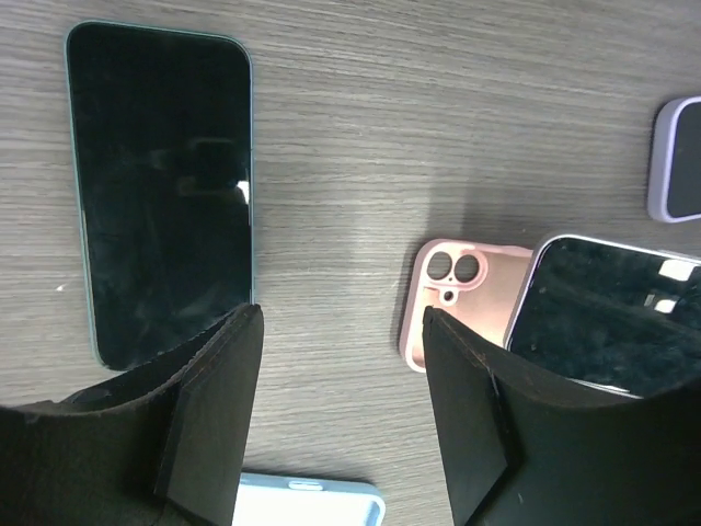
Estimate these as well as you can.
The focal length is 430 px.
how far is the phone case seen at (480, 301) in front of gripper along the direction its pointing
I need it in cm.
approximately 6.2 centimeters
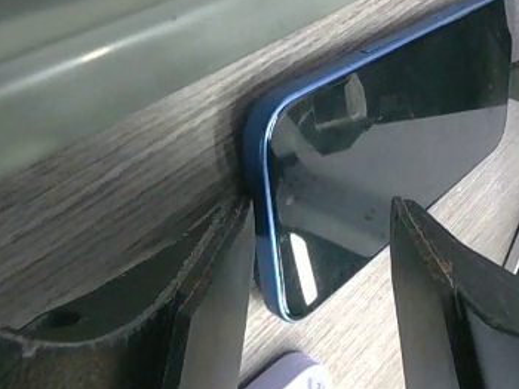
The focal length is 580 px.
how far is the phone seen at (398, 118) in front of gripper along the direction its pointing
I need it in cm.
approximately 4.2 centimeters
